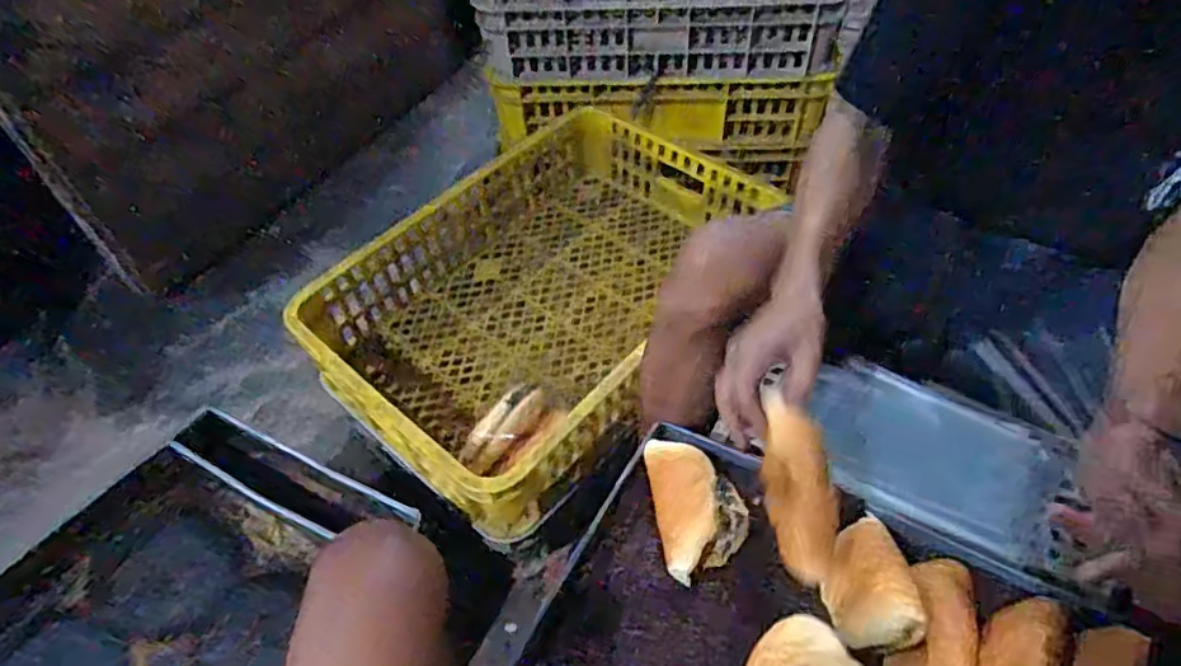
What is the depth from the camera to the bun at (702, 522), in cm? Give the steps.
Edges: (657, 439), (689, 587)
Physical size across the view ~ 15.0 cm
Size in the image = sqrt((689 - 657)**2 + (587 - 439)**2) = 151 px
Focal length ~ 720 px
Depth = focal length * physical size / size in the image = 720 * 15.0 / 151 = 71.5 cm
